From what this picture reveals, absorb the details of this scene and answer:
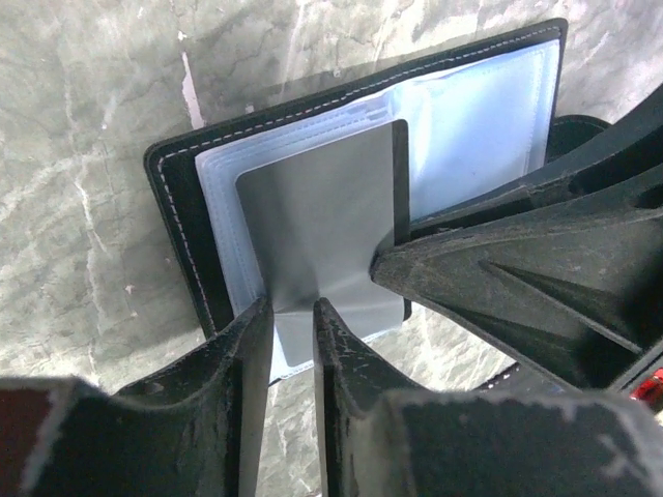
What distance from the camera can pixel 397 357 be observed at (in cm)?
21.8

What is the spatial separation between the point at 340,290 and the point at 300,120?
2.43 inches

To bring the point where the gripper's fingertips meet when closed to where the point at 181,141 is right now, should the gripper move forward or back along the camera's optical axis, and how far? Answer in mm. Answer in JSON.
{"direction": "back", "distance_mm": 37}

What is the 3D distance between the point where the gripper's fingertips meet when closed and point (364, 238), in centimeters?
3.3

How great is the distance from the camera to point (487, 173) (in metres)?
0.173

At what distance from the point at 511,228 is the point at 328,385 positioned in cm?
8.0

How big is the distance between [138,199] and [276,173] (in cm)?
3.8

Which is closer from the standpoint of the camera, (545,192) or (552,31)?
(545,192)

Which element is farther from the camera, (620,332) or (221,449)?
(620,332)

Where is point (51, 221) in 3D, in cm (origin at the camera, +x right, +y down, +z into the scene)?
(-6.9, -0.7, 10.6)

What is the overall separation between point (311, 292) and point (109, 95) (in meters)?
0.085

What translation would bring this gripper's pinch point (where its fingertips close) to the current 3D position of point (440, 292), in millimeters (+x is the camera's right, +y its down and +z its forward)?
(50, -4, 1)

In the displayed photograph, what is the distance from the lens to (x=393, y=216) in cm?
15.2

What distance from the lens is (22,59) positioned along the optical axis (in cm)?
8.9

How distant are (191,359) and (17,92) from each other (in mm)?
68

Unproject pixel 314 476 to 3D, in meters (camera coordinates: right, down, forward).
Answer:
(-0.009, 0.117, 0.228)

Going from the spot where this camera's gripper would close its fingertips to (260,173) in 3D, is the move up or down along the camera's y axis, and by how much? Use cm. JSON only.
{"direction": "up", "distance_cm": 3.9}

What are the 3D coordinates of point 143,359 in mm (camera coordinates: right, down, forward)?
(-60, 36, 139)

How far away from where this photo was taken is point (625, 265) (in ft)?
0.426

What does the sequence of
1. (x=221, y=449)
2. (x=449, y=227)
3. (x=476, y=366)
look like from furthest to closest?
(x=476, y=366) > (x=449, y=227) > (x=221, y=449)

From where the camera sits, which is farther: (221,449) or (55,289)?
(55,289)

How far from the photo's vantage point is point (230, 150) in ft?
0.380

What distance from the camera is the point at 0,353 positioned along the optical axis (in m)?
0.113

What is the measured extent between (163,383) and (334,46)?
100 mm

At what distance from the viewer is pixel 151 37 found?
0.101 m

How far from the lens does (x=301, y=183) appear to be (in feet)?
0.429

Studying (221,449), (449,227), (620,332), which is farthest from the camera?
(449,227)
